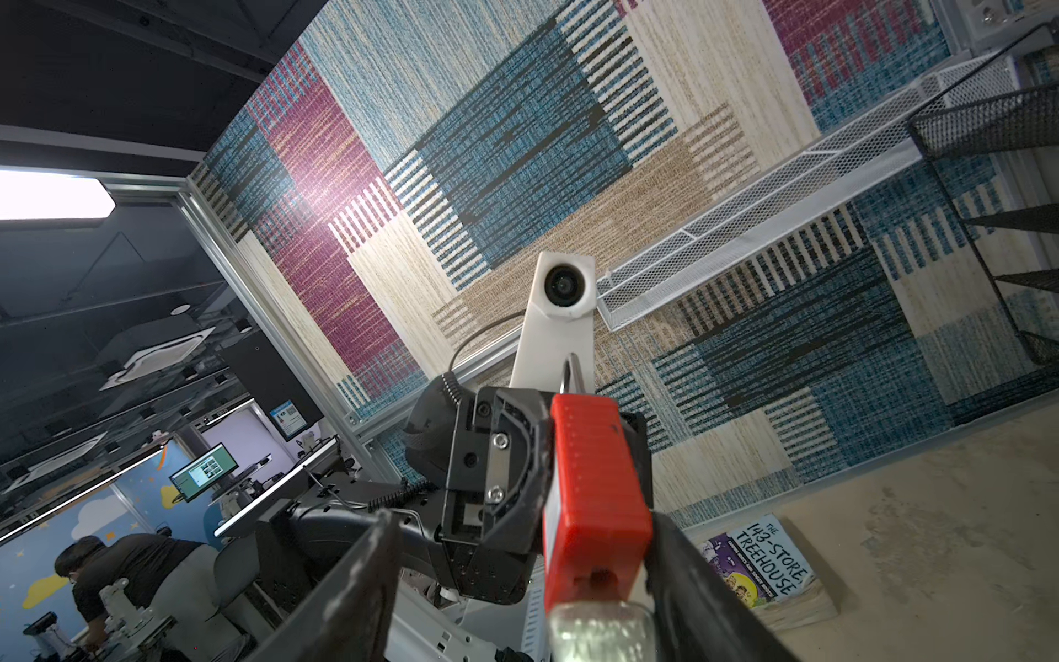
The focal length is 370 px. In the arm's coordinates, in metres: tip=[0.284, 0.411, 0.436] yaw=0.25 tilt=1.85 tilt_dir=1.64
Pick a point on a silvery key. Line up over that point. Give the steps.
Silvery key: pixel (595, 630)
Spot straight below the gripper: (553, 591)
Error right in the image ≈ 0.008 m
Error up in the image ≈ -0.010 m
Image right, in the arm's axes = (cos(yaw), sin(yaw)) = (cos(0.25), sin(0.25)) = (0.969, 0.247)
Image up, in the arm's axes = (-sin(yaw), cos(yaw)) = (-0.247, 0.969)
Move = error right * image right + error up * image up = 0.008 * (0.969, 0.247) + (-0.010) * (-0.247, 0.969) = (0.010, -0.008) m
New position = tip + move = (0.284, 0.411) + (0.010, -0.008) = (0.294, 0.403) m
Length of the move = sqrt(0.010^2 + (-0.008)^2) = 0.013 m
Lined up before the move (within 0.02 m)? 0.013 < 0.02, so yes
